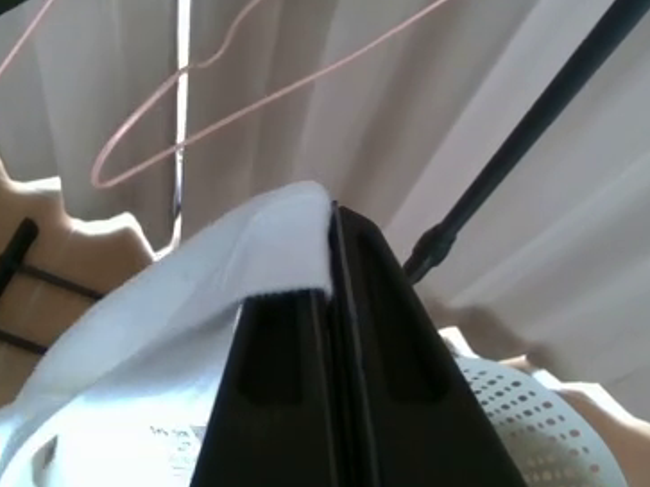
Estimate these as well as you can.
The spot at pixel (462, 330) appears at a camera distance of 144 cm.
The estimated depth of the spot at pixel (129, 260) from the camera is 141 cm.
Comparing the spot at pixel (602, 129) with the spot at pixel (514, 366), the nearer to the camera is the spot at pixel (602, 129).
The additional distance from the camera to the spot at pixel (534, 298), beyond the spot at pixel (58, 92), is 20 cm.
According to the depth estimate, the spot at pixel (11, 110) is 115 cm from the camera.
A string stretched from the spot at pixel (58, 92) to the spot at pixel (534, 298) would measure 98 cm.
